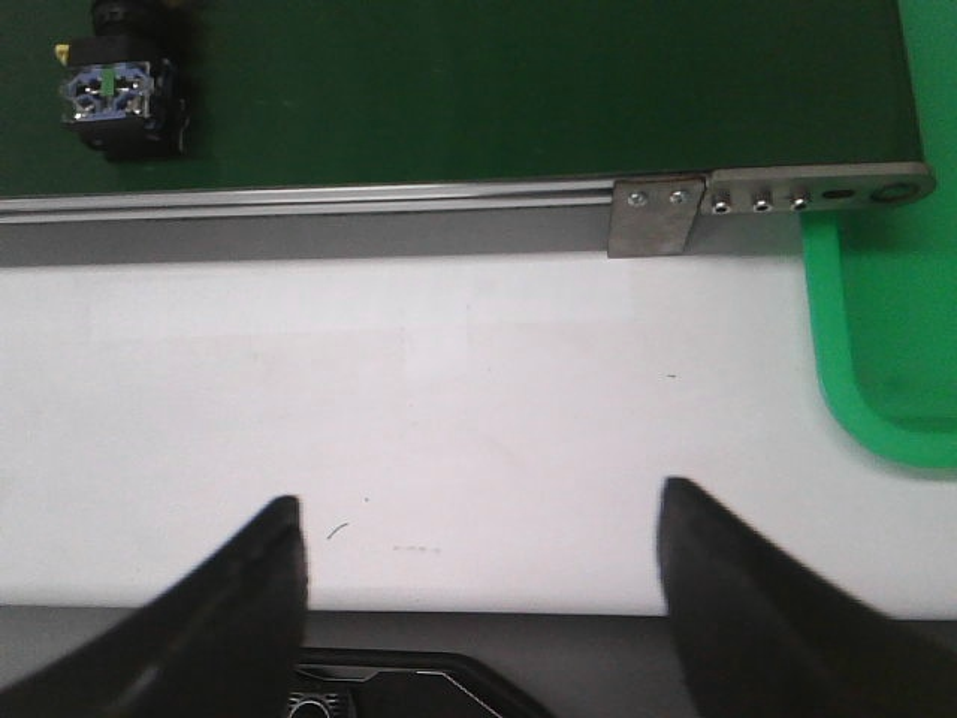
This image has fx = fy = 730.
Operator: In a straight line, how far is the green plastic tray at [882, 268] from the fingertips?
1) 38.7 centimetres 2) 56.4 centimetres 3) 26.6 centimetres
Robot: 3)
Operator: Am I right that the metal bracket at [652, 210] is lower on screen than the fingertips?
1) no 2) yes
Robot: 1)
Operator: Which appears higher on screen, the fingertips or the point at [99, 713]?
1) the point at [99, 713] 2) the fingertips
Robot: 2)
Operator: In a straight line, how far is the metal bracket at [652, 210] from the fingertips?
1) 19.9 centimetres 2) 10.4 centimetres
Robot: 1)
